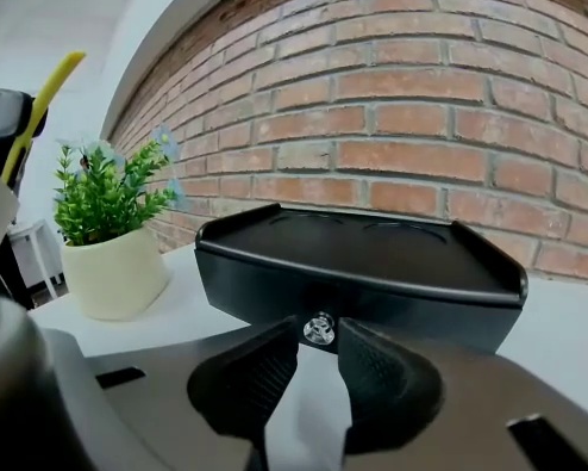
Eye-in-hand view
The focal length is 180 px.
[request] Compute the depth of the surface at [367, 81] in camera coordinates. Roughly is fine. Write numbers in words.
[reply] two hundred twenty millimetres
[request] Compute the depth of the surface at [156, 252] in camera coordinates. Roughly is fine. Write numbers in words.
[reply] two hundred seven millimetres
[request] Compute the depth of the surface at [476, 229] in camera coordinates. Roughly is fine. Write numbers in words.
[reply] one hundred ninety-nine millimetres
